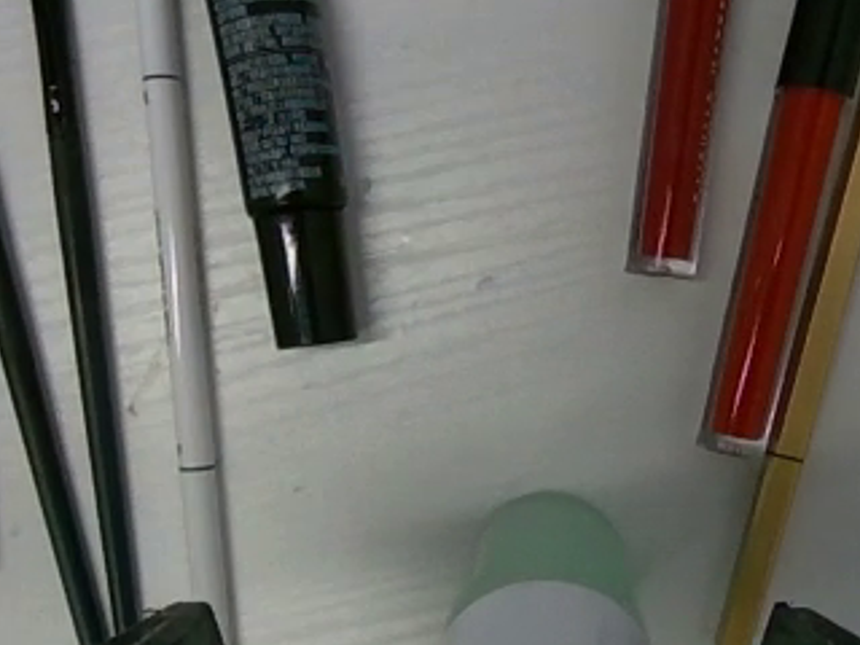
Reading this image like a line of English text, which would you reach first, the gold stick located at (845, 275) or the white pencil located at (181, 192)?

The white pencil

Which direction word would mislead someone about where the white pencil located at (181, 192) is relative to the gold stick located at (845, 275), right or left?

Right

